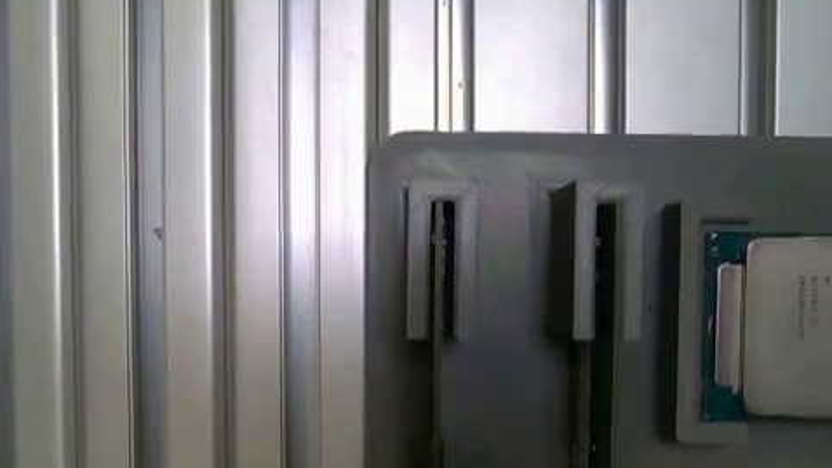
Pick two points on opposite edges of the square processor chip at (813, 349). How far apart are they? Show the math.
Actual size: about 4.2 cm
Edges: (813, 417), (815, 236)
Size in pixels = sqrt((815 - 813)^2 + (417 - 236)^2) = 181 px
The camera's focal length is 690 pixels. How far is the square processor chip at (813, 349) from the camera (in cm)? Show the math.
Distance = focal length * actual size / size in pixels = 690 * 4.2 / 181 = 16.0 cm
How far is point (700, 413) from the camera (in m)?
0.162
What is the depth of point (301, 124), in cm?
18.0
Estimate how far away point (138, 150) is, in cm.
18.1
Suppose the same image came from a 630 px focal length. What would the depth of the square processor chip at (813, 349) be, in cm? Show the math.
Distance = focal length * actual size / size in pixels = 630 * 4.2 / 181 = 14.6 cm
